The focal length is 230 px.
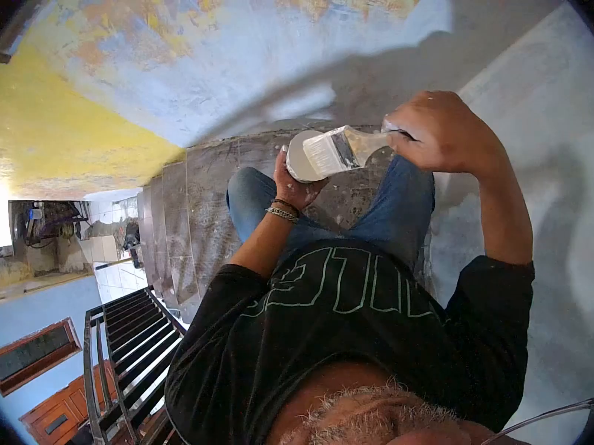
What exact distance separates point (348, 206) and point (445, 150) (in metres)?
0.691

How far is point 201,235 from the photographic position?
35.20 inches

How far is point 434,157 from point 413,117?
0.042 m

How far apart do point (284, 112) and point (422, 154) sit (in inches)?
24.52

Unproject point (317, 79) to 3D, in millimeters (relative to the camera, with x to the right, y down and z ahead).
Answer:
(53, -364, 498)

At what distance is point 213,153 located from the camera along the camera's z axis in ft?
2.889

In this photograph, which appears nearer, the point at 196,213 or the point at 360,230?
the point at 360,230

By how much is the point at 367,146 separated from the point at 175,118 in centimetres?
63.7

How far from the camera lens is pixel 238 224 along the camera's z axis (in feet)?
2.014

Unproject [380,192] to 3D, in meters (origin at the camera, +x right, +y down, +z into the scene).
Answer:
(0.214, -0.077, 0.554)

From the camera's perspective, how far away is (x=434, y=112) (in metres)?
0.160

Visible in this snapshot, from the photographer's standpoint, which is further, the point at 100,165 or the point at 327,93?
the point at 100,165

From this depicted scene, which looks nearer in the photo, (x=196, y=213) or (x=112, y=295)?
(x=196, y=213)

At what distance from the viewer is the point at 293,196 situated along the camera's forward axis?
1.459 feet

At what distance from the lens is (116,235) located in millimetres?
2094

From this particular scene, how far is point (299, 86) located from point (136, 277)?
8.407ft

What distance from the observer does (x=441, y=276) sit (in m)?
0.724

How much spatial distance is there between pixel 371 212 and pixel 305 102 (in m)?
0.392

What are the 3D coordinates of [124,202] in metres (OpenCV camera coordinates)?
(-1.976, -0.237, 2.067)

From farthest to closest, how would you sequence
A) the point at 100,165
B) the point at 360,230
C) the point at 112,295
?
the point at 112,295 → the point at 100,165 → the point at 360,230

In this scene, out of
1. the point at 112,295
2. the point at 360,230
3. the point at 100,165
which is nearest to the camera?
the point at 360,230

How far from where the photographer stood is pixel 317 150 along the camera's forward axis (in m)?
0.319

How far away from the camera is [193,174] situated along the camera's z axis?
2.923 feet
